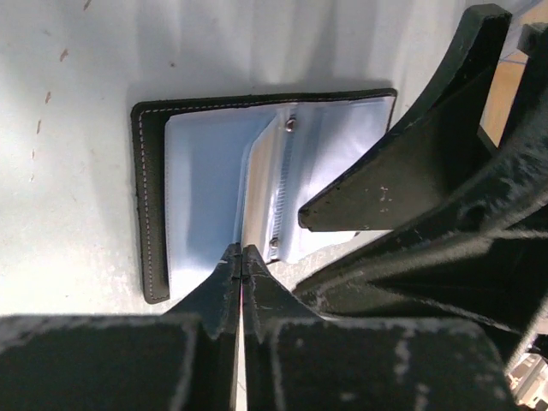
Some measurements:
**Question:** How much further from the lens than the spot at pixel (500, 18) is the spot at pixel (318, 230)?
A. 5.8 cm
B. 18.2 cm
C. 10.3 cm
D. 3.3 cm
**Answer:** A. 5.8 cm

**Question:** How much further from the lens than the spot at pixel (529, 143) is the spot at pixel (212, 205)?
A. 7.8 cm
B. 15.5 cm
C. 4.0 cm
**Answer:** A. 7.8 cm

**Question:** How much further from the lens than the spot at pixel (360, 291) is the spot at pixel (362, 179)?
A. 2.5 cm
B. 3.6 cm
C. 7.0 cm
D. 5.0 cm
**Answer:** B. 3.6 cm

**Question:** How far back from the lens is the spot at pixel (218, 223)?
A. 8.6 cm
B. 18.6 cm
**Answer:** B. 18.6 cm

